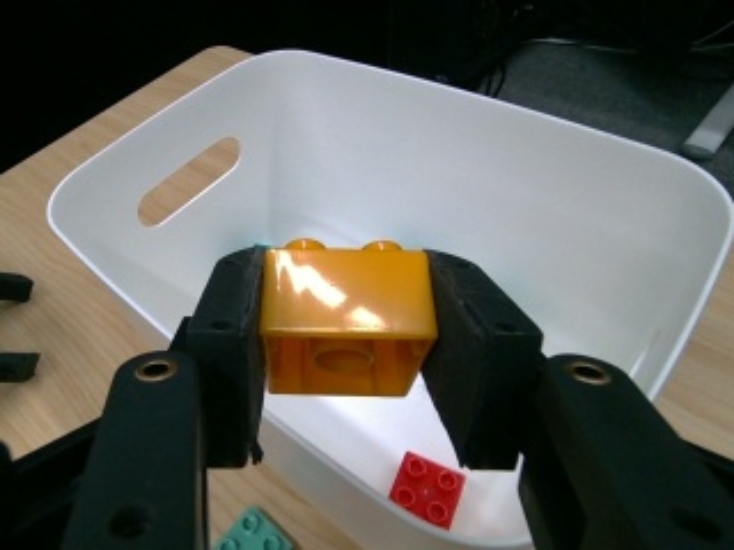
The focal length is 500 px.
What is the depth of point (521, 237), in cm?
27.4
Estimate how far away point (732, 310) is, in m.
0.309
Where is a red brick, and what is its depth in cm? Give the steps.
Position in the image: (425, 486)
Edges: (395, 478), (456, 502)
Size in pixels = √((456 − 395)² + (502 − 478)²) = 66 px
Real size ≈ 3.1 cm
Distance from the camera = focal length × real size ÷ size in pixels = 500 × 3.1 ÷ 66 = 23.5 cm
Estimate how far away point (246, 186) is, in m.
0.348
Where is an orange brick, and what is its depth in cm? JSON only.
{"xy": [345, 321], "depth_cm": 9.3}
